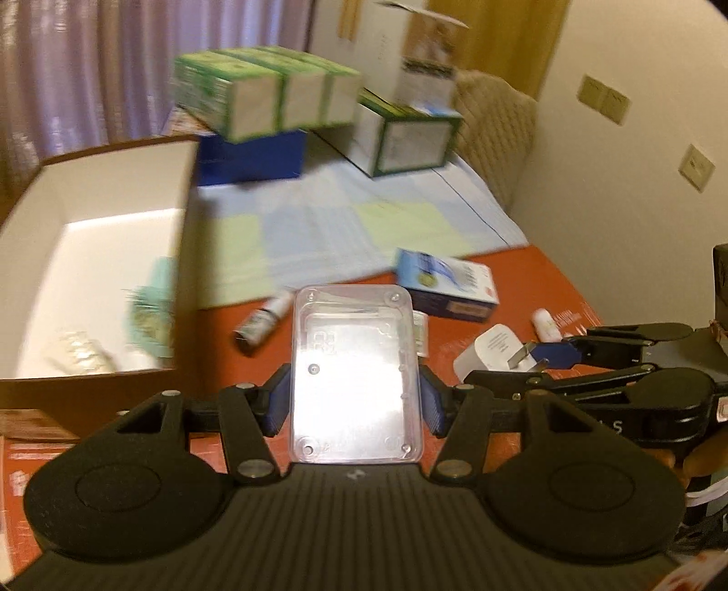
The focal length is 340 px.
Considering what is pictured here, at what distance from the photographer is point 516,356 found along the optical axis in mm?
211

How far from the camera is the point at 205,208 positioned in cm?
45.7

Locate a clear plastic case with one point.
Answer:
(355, 372)

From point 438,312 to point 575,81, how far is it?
93.0 centimetres

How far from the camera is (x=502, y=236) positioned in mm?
533

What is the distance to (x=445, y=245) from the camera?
48.6 centimetres

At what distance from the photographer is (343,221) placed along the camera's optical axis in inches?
19.02

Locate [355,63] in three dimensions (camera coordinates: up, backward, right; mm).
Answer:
(705, -892, -1)

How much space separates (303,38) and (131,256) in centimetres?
130.3

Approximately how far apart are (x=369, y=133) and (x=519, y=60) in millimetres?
634

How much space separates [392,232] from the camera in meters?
0.484

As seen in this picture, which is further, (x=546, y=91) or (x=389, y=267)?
(x=546, y=91)

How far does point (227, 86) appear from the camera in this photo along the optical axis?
35.4cm

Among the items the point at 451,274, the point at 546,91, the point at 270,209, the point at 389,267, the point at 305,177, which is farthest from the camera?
the point at 546,91

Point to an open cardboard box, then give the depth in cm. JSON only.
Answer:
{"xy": [68, 282], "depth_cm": 31.6}

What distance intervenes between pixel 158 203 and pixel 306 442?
450mm

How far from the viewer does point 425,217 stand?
527 mm

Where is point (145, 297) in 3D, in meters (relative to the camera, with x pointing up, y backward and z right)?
(-0.007, -0.270, -0.193)

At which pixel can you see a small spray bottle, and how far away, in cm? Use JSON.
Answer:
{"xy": [264, 318], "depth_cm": 32.4}

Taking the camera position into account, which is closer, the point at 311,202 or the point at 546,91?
the point at 311,202
